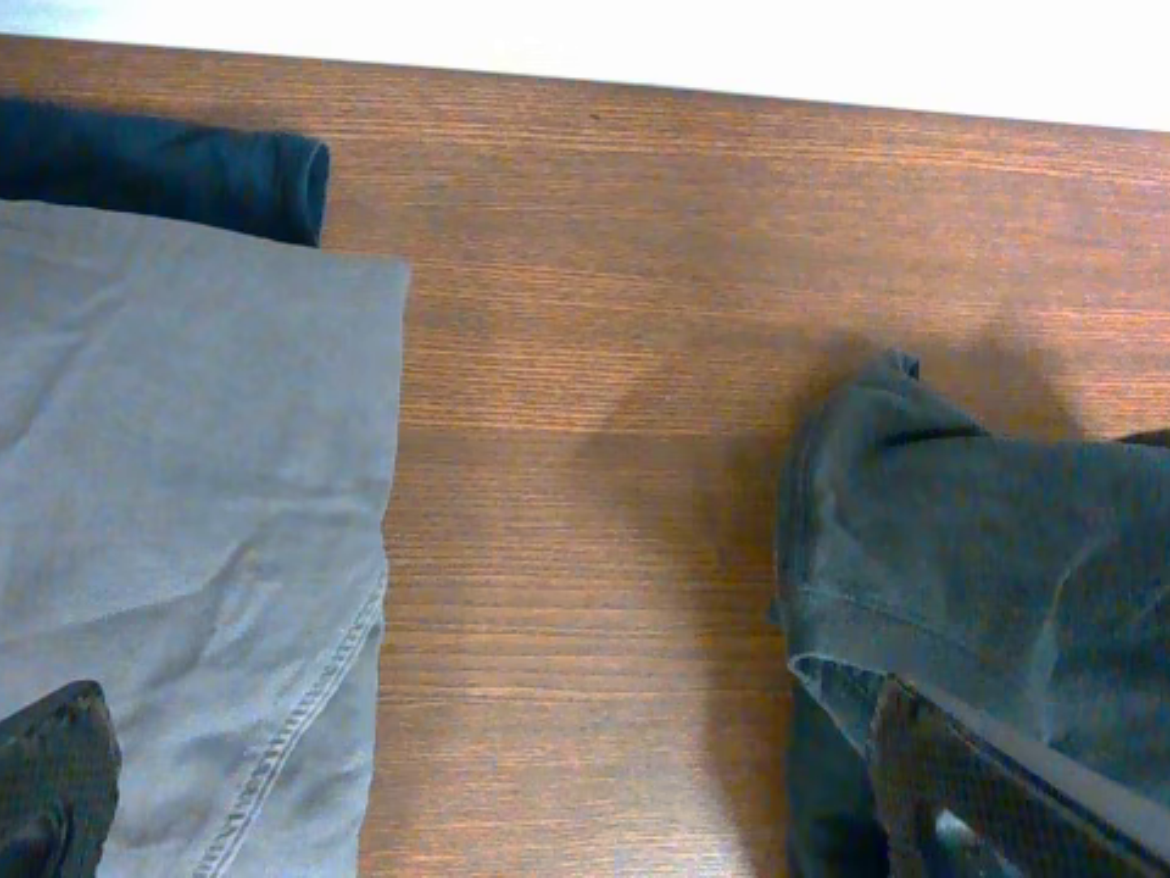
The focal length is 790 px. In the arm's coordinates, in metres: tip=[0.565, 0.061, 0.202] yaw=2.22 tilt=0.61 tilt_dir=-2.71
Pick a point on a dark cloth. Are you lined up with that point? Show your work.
Dark cloth: pixel (1, 147)
Going straight down, the gripper lands at: (414, 600)
Error right in the picture ≈ -0.151 m
Error up in the picture ≈ 0.158 m
Picture right, in the arm's axes = (cos(yaw), sin(yaw)) = (cos(2.22), sin(2.22)) = (-0.605, 0.797)
Picture up, in the arm's axes = (-sin(yaw), cos(yaw)) = (-0.797, -0.605)
Move = error right × picture right + error up × picture up = -0.151 × (-0.605, 0.797) + 0.158 × (-0.797, -0.605) = (-0.035, -0.216) m
New position = tip + move = (0.565, 0.061) + (-0.035, -0.216) = (0.530, -0.155) m
Distance to move = √((-0.035)² + (-0.216)²) = 0.219 m
Lined up (within 0.02 m)? 0.219 ≥ 0.02, so no
